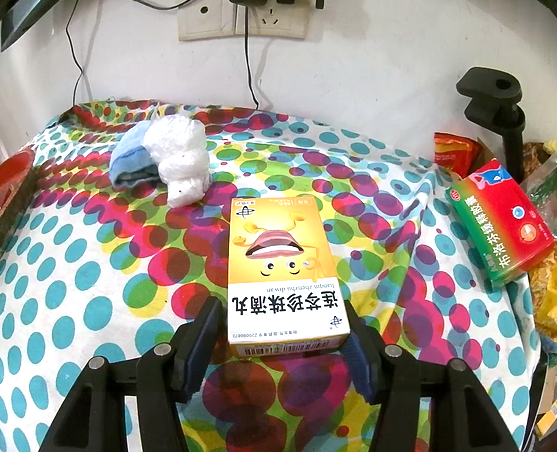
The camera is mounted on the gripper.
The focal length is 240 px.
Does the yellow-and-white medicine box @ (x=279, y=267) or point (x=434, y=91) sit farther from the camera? Point (x=434, y=91).
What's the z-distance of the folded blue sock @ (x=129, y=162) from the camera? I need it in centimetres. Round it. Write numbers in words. Seventeen centimetres.
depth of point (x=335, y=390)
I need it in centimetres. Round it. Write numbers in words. Eight centimetres.
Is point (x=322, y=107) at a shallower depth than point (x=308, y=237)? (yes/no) No.
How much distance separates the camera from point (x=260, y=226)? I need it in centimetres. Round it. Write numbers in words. Thirteen centimetres.
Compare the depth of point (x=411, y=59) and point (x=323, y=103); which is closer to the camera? Point (x=411, y=59).
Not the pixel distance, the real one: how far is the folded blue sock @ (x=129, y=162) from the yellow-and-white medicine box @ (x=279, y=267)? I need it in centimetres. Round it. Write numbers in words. Sixteen centimetres.
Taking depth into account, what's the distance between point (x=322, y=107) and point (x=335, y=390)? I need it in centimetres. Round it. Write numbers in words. Thirty centimetres.
